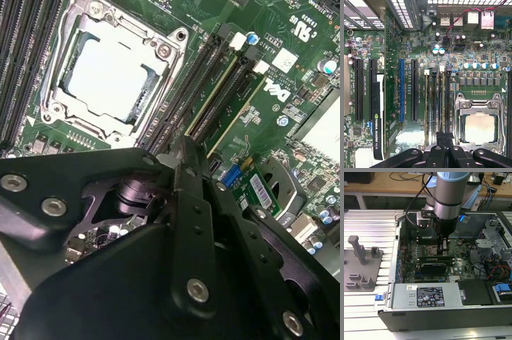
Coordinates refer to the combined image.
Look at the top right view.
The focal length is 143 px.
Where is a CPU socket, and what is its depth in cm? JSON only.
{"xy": [479, 126], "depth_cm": 20.6}
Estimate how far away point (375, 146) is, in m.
0.143
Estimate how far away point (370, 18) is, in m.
0.171
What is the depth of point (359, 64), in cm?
20.1
